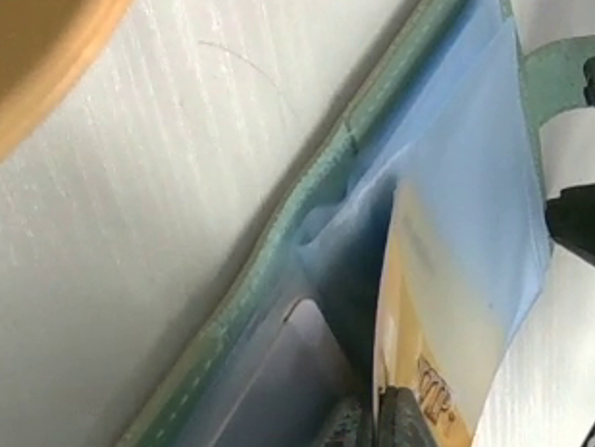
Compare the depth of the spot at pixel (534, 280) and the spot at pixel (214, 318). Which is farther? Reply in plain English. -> From the camera's viewpoint, the farther of the spot at pixel (534, 280) and the spot at pixel (214, 318) is the spot at pixel (534, 280).
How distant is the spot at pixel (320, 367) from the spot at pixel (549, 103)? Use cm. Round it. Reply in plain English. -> The 3D distance between the spot at pixel (549, 103) and the spot at pixel (320, 367) comes to 10 cm.
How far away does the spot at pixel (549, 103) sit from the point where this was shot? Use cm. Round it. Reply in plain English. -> The scene depth at the spot at pixel (549, 103) is 20 cm.
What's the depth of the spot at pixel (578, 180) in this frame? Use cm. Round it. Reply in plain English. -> The distance from the camera to the spot at pixel (578, 180) comes out to 25 cm.
